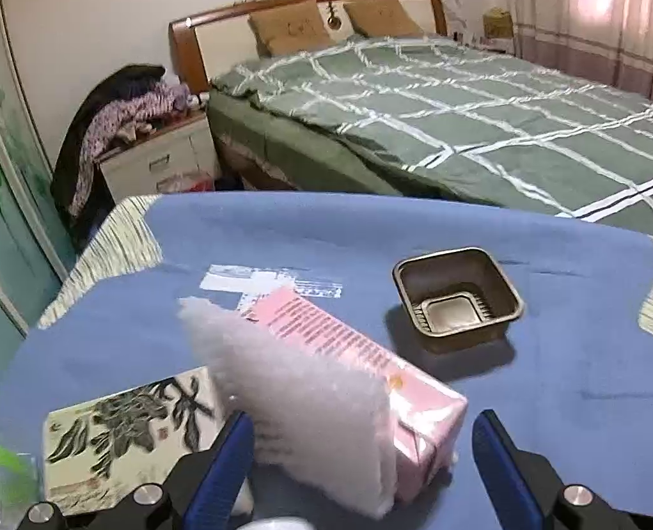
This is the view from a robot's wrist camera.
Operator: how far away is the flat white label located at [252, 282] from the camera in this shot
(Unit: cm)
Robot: 31.2 cm
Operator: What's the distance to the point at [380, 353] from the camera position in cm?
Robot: 17.9 cm
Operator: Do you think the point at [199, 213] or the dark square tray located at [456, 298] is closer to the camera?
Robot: the dark square tray located at [456, 298]
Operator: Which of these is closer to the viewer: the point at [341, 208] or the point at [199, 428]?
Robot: the point at [199, 428]
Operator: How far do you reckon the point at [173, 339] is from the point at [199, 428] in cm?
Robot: 12.3 cm
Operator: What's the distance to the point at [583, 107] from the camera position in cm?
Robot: 125.2 cm
